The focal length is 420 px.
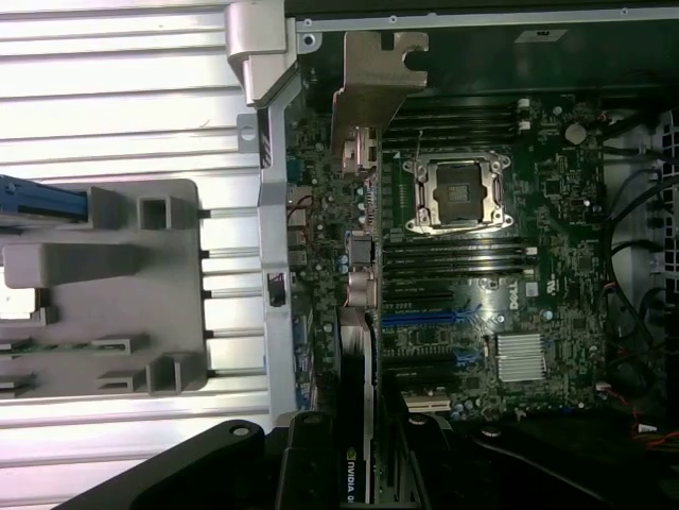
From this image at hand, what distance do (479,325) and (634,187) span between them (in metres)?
0.20

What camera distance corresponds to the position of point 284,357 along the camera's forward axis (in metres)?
0.25

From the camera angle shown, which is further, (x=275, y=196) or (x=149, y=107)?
(x=149, y=107)

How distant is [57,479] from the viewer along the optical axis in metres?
0.42

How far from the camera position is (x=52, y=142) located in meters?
0.41

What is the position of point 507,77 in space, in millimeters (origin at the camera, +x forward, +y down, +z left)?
(355, -156, -145)

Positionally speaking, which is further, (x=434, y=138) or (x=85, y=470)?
(x=85, y=470)

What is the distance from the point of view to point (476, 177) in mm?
392

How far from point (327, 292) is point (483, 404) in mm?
186

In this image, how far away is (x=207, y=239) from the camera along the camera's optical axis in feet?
1.36

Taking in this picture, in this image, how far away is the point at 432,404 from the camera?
39.0 cm

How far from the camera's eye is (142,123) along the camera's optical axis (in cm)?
40.8

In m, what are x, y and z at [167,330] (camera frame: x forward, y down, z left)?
(0.411, 0.070, 0.169)

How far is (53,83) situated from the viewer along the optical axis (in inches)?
15.99

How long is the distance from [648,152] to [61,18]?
593mm

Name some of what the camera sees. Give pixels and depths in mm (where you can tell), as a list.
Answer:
- socket [458, 190]: 392 mm
- gpu [359, 360]

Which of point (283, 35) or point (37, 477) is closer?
point (283, 35)

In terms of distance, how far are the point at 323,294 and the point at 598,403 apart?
0.949ft
